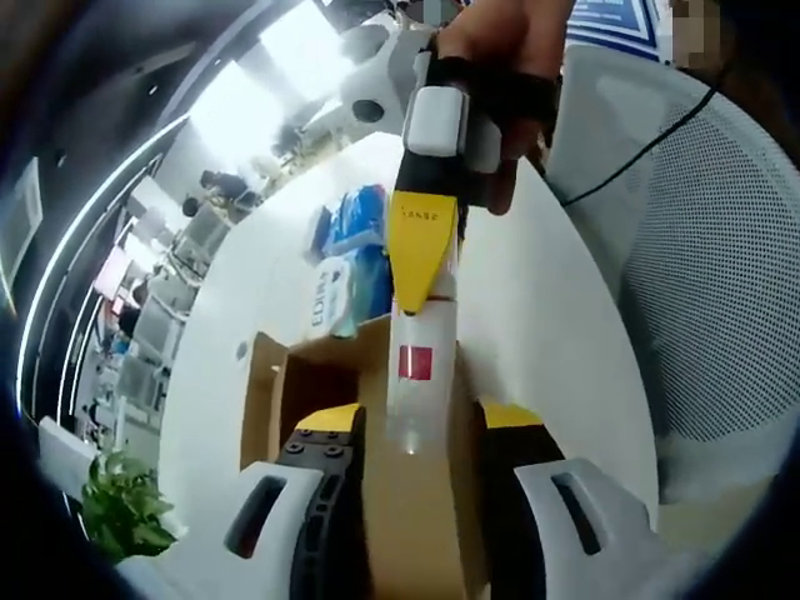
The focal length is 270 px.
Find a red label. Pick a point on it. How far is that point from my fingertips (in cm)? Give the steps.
Where the fingertips would meet: pixel (406, 393), depth ≈ 12.4 cm
Red label: pixel (415, 359), depth ≈ 11.1 cm
Ahead = object depth - fingertip depth = 11.1 - 12.4 = -1.3 cm
Right of the fingertips ≈ 0.4 cm
Down from the fingertips ≈ -2.1 cm
Total distance = √(ahead² + right² + down²) = √((-1.3)² + 0.4² + (-2.1)²) = 2.5 cm
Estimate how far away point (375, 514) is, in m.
0.193
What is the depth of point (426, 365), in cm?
11.0
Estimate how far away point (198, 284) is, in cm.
203.4
